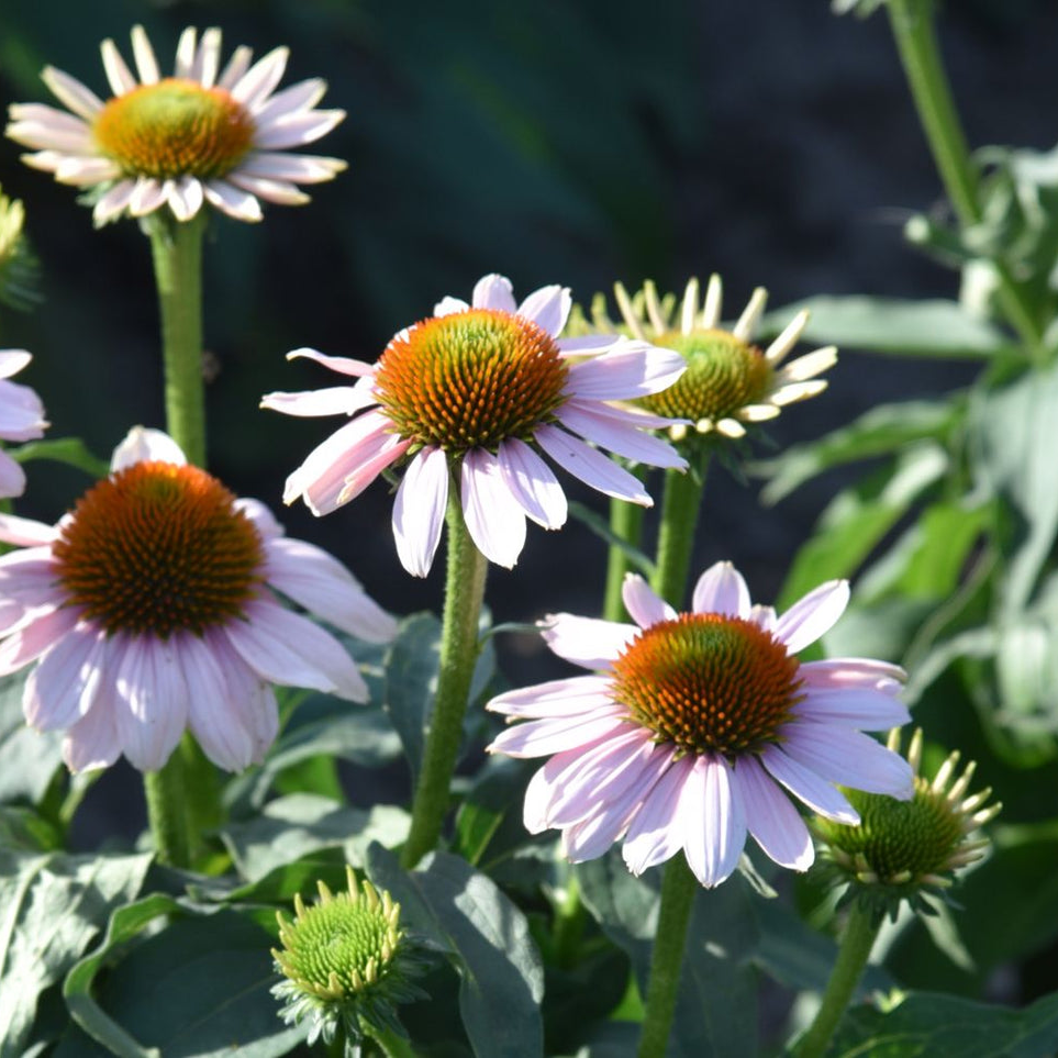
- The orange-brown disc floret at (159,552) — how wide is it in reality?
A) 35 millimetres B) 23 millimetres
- A)
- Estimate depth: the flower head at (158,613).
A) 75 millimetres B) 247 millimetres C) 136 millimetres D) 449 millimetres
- D)
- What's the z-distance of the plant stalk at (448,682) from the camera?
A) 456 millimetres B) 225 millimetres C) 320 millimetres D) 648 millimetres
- A)
